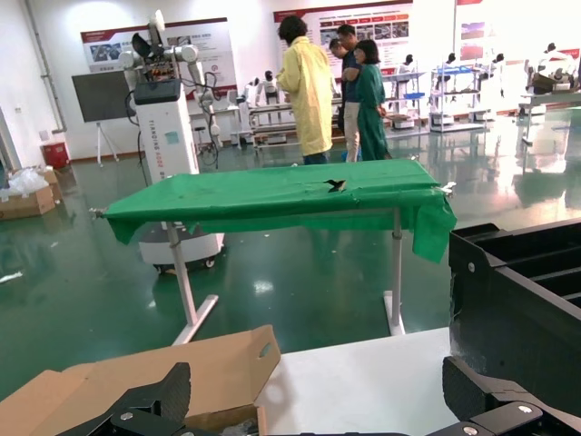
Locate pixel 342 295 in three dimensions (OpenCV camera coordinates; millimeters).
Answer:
(304, 448, 2014)

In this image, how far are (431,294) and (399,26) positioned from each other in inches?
226.60

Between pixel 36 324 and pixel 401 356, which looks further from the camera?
pixel 36 324

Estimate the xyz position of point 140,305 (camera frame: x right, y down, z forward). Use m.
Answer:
(-0.887, 0.533, 2.117)

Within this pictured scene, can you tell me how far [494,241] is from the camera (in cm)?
40.0

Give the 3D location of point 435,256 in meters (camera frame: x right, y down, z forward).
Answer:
(0.477, 0.131, 1.157)

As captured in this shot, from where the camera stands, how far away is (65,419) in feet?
1.278

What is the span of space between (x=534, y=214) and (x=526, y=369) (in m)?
3.118

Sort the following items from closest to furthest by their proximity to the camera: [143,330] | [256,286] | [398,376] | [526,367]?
1. [526,367]
2. [398,376]
3. [143,330]
4. [256,286]

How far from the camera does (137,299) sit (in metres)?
2.186

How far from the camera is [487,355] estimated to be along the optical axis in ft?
1.191

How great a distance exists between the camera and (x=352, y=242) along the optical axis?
266.5 cm

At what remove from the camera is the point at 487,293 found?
0.346 m

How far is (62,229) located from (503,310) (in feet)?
13.263

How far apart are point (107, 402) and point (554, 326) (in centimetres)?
46.3

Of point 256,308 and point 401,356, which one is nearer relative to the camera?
point 401,356

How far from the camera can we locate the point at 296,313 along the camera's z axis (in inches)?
74.02

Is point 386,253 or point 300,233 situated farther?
point 300,233

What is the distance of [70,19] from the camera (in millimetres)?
5411

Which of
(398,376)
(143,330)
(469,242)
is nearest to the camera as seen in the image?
(469,242)

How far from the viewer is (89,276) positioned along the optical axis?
8.304 ft

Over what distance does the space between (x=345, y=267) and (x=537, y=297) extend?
6.751 feet

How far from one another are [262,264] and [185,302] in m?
0.819
